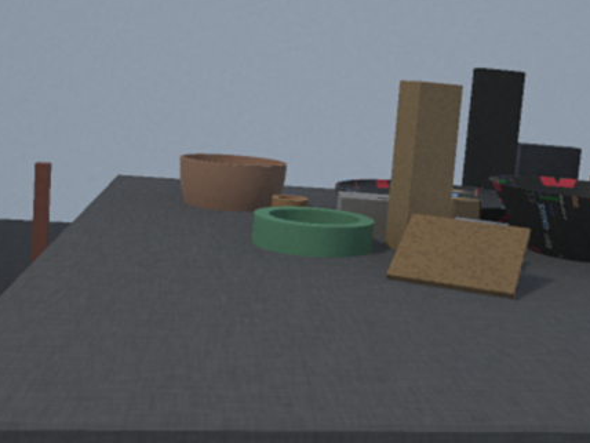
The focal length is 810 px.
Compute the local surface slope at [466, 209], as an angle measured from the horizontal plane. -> Roughly 89 deg
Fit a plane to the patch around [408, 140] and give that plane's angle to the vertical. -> Roughly 1 deg
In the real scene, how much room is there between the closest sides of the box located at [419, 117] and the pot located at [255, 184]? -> Roughly 0.173 m
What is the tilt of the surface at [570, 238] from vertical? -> Roughly 36 deg
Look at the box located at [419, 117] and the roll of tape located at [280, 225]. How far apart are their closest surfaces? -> Roughly 0.017 m
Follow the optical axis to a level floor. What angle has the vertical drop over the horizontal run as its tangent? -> Roughly 9 deg
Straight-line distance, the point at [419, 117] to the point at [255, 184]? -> Roughly 0.229 m
